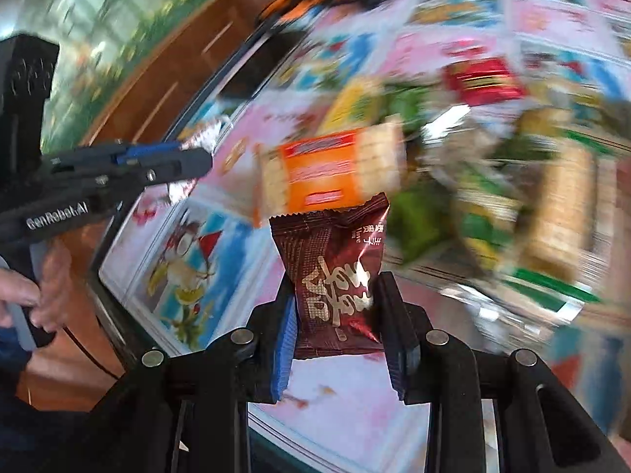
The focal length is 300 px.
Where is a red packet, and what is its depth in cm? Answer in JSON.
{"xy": [330, 251], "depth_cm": 10.7}
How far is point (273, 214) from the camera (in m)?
0.233
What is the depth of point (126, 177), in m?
0.118
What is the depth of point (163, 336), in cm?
22.8
